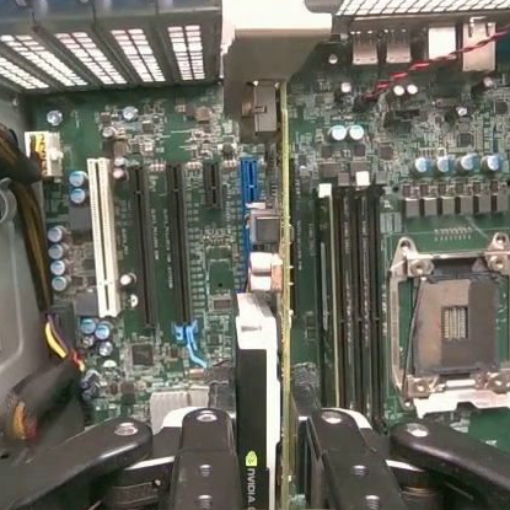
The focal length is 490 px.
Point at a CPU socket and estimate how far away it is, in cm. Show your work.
Location: (457, 349)
Edge pixels: (452, 254), (454, 409)
Size in the image = √((454 - 452)² + (409 - 254)²) = 155 px
True size ≈ 8.9 cm
Distance = focal length · true size / size in the image = 490 · 8.9 / 155 = 28.1 cm
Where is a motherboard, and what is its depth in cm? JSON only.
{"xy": [424, 183], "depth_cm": 27.4}
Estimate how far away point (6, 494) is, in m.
0.078
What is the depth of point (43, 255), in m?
0.265
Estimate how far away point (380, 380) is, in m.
0.281
